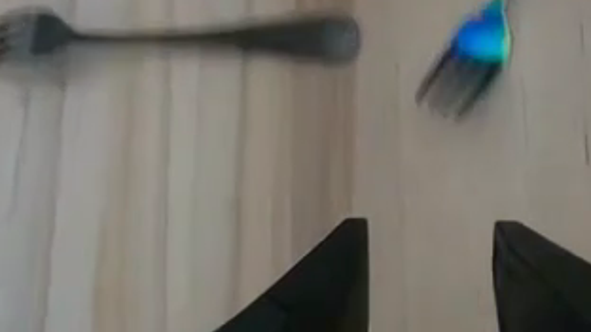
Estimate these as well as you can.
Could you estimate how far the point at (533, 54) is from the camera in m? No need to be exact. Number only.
0.23
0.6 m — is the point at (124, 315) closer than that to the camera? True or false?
True
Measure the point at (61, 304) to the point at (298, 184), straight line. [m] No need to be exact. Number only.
0.12
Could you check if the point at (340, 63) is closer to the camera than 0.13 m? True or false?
False
